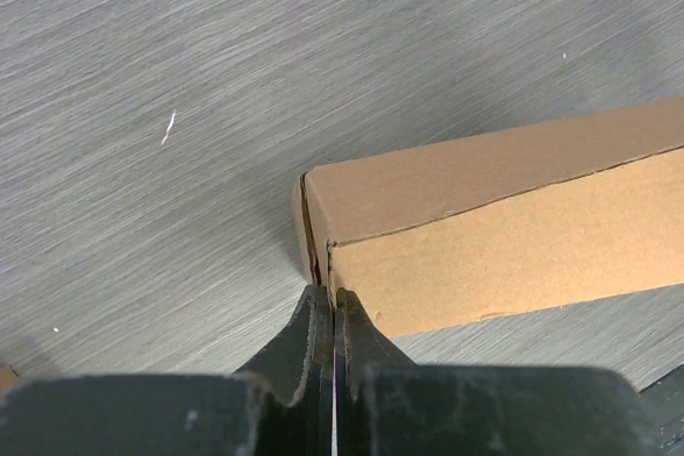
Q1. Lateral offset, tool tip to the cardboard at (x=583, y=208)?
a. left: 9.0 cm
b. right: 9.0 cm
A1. b

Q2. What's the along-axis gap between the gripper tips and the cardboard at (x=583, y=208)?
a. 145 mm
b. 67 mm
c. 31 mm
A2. c

